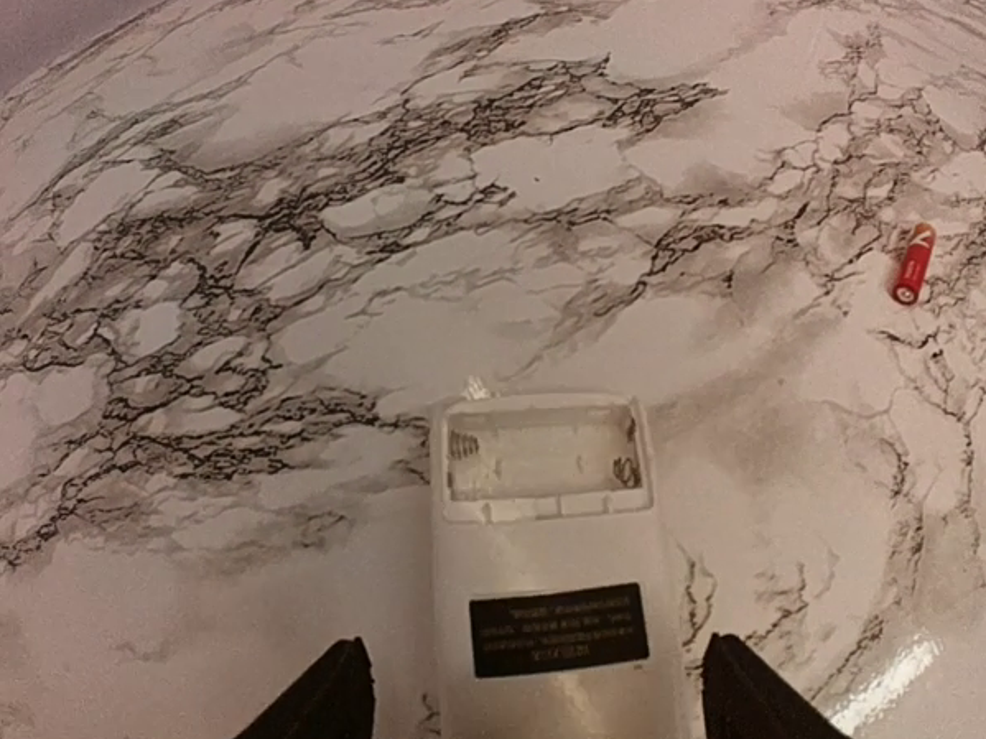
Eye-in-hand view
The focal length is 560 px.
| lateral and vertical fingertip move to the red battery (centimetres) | right by 14.5, then up by 6.0 |
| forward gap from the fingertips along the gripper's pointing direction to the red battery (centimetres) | 11.4 |
